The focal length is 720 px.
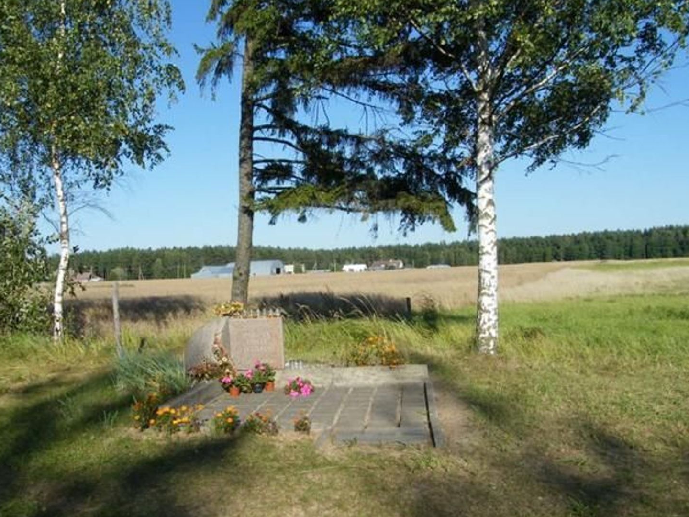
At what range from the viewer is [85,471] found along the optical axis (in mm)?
5443

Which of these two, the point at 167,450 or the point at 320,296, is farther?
the point at 320,296

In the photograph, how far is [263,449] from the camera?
233 inches

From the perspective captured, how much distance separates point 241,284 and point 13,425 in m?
8.35

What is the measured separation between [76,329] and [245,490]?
39.8 feet

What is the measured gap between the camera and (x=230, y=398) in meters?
8.41

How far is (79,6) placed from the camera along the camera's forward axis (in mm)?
13232

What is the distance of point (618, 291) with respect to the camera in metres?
38.6

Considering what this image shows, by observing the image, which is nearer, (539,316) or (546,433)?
(546,433)

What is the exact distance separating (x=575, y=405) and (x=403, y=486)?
3.00 m

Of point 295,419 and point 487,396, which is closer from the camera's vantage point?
point 295,419

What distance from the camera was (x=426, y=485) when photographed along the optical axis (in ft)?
16.3

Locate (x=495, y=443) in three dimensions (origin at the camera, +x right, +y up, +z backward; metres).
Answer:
(1.24, -1.52, -6.05)

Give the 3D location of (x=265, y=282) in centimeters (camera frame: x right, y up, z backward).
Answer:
(-579, -178, -5291)

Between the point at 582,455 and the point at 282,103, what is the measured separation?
1098cm

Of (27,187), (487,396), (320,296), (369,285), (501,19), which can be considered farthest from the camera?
(369,285)

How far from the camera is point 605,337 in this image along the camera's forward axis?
1299 cm

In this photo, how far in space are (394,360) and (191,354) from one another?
108 inches

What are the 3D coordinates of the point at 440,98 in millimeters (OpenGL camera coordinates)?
(1655, 2759, -12592)

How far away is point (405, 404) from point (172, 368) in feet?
9.53

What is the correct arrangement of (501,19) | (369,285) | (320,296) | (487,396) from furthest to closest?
(369,285)
(320,296)
(501,19)
(487,396)

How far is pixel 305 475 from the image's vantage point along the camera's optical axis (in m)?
5.22

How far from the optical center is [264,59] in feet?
48.1
